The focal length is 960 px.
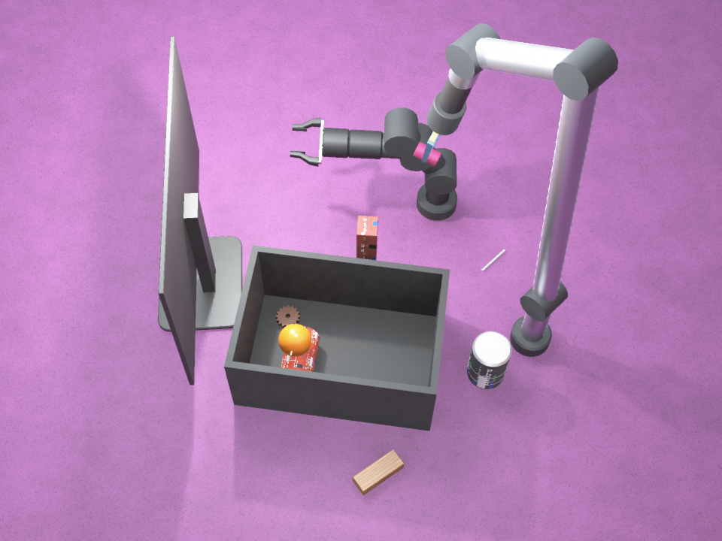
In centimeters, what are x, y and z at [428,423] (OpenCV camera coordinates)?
(12.6, 28.7, 179.2)

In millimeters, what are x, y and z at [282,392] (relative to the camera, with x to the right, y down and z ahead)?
(-145, 225, 1764)

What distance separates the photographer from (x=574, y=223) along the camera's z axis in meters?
2.075

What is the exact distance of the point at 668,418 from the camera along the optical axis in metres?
1.840

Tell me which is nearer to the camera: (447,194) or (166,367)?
(166,367)

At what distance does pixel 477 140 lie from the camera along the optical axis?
2.191 meters

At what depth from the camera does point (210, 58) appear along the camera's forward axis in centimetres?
231.6

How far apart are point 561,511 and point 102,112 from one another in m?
1.348

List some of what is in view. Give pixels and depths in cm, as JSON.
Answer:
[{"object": "block", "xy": [377, 472], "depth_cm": 175.5}, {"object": "can", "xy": [489, 360], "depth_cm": 178.0}]

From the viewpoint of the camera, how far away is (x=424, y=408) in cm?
173.6

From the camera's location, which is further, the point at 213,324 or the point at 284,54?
the point at 284,54

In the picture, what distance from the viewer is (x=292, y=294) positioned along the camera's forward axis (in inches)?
76.97

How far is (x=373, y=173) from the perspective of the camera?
84.24 inches

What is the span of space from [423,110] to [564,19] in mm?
470

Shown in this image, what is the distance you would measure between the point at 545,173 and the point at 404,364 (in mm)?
578

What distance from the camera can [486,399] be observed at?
6.097 ft

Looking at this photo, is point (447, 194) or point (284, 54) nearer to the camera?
point (447, 194)

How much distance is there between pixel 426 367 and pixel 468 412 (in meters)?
0.122
